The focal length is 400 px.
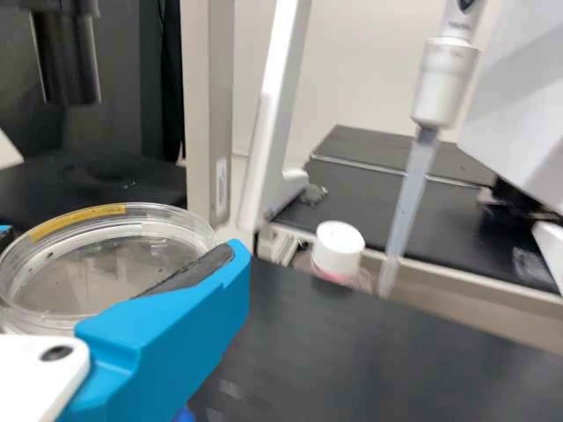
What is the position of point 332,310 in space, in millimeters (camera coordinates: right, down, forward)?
(36, 72, 284)

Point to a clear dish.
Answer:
(101, 268)

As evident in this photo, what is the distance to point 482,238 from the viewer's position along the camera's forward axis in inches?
16.62

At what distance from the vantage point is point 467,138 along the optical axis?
22.03 inches

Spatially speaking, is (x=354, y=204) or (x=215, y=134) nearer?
(x=215, y=134)

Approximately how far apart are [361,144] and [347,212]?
0.33 meters

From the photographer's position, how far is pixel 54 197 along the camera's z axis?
0.36 meters

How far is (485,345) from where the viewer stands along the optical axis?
268 millimetres

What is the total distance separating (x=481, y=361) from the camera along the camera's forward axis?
254 millimetres

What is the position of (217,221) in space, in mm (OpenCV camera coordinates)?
(-56, 9, 352)

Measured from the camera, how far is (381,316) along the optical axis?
0.28 metres

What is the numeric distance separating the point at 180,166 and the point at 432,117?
0.927 feet

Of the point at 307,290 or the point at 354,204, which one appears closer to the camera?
the point at 307,290

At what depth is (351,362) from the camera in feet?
0.79

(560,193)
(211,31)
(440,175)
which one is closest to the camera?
(211,31)

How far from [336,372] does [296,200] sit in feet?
0.83

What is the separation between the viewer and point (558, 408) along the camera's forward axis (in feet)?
0.74

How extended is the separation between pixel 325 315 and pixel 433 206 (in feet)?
0.92
